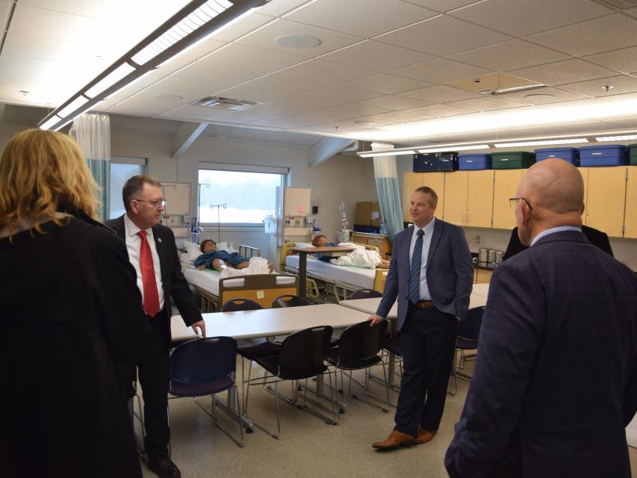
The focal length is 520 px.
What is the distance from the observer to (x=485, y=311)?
159 centimetres

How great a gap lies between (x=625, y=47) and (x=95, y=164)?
6.55m

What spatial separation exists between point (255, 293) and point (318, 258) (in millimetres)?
3465

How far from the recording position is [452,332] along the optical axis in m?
3.81

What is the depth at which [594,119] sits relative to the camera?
22.5 ft

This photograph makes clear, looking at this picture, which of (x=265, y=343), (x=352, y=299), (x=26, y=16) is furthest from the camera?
(x=352, y=299)

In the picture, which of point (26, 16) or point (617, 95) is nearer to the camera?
point (26, 16)

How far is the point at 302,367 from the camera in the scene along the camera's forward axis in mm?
4025

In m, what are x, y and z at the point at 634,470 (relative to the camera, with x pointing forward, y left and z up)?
(2.20, -1.33, -0.98)

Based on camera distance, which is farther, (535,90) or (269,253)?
(269,253)

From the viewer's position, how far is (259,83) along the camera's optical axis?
217 inches

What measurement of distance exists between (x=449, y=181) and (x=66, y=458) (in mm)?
9321

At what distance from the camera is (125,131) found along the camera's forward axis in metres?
10.1

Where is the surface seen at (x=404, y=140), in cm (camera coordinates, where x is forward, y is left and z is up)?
(1014, -166, 190)

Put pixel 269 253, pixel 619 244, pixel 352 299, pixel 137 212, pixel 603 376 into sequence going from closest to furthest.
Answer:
1. pixel 603 376
2. pixel 137 212
3. pixel 352 299
4. pixel 619 244
5. pixel 269 253

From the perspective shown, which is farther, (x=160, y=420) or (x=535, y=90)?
(x=535, y=90)

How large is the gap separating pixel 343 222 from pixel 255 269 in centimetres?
468

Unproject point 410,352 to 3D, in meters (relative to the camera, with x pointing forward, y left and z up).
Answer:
(3.85, -0.67, -0.83)

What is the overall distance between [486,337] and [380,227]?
404 inches

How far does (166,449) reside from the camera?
11.2 ft

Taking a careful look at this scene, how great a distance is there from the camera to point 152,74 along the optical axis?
523 centimetres

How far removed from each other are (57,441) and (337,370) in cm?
444

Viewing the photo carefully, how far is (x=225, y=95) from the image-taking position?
6190 millimetres
